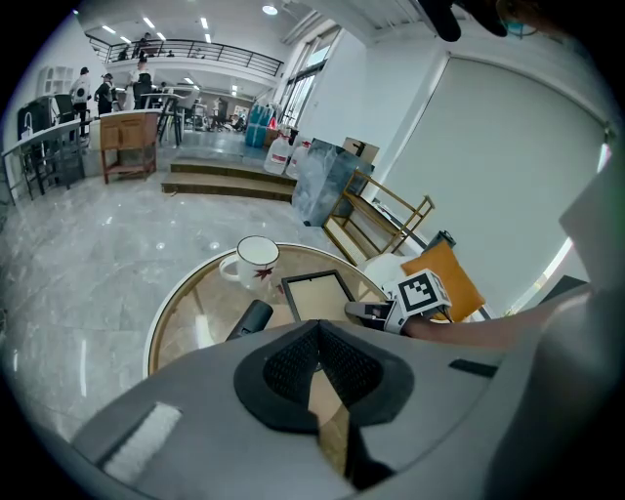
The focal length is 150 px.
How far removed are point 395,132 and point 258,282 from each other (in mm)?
1763

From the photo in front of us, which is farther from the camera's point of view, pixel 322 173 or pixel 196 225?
pixel 322 173

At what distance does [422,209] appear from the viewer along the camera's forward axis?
47.52 inches

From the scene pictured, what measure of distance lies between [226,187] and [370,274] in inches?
61.06

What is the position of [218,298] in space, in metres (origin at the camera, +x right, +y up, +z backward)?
(-0.206, -0.107, -0.275)

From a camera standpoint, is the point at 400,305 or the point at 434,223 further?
the point at 434,223

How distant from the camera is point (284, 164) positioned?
184.4 centimetres

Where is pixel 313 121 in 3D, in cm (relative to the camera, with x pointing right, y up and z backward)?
(-0.6, 231.4, -219.9)

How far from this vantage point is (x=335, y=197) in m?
1.396

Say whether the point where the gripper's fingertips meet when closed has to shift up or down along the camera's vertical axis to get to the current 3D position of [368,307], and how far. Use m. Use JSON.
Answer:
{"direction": "down", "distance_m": 0.060}

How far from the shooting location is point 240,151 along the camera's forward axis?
1.900m

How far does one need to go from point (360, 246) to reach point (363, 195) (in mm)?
592

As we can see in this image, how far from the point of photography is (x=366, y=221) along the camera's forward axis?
4.978 ft

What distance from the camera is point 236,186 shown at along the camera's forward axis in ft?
4.614

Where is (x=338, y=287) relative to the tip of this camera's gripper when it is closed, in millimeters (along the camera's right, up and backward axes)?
(52, -44, -248)

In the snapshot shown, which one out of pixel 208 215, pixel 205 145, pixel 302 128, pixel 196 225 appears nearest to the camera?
pixel 196 225

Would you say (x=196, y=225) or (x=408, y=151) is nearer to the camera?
(x=196, y=225)

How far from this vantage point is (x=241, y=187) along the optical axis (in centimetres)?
142.9

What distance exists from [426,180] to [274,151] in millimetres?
1772

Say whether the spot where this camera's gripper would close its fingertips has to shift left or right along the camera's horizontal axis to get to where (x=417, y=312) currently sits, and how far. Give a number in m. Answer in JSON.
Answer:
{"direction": "right", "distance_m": 0.145}

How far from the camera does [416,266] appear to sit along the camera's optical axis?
35.01 inches

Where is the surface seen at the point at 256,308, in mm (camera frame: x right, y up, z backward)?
(-106, -110, -250)

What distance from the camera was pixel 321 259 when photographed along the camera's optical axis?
484 millimetres

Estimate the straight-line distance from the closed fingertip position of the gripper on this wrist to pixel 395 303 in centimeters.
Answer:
17.1

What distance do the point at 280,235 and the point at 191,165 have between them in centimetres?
133.7

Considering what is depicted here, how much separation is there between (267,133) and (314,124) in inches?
48.64

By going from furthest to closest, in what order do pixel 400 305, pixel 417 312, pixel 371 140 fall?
pixel 371 140 → pixel 400 305 → pixel 417 312
